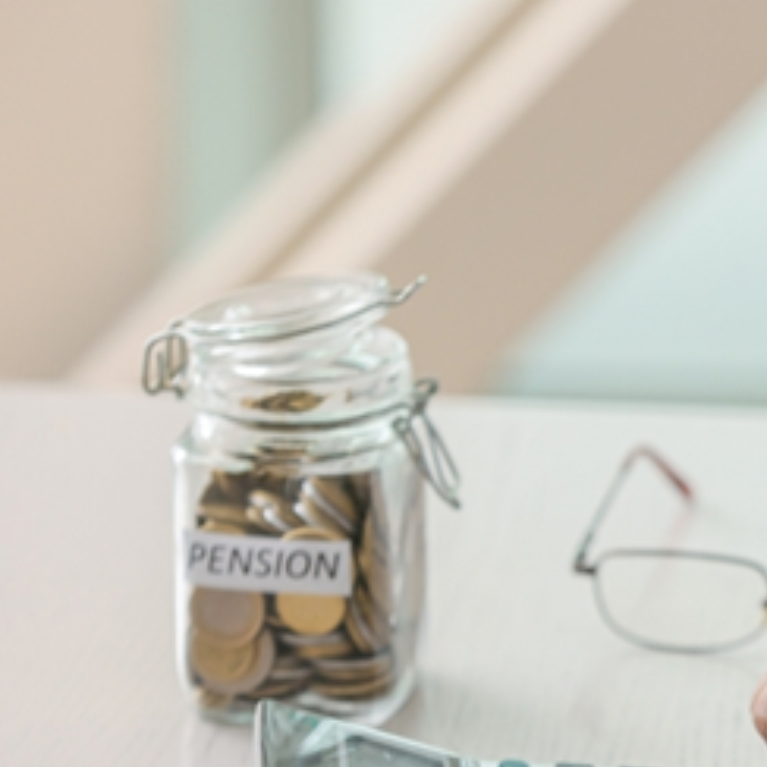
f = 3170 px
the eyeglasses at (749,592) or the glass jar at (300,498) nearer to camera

glass jar

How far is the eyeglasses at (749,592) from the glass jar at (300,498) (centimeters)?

19.3

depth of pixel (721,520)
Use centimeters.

112.1

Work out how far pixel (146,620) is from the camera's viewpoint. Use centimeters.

101.7

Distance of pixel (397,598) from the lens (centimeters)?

93.0

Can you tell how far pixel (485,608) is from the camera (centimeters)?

103.7

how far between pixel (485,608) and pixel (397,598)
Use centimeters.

10.8

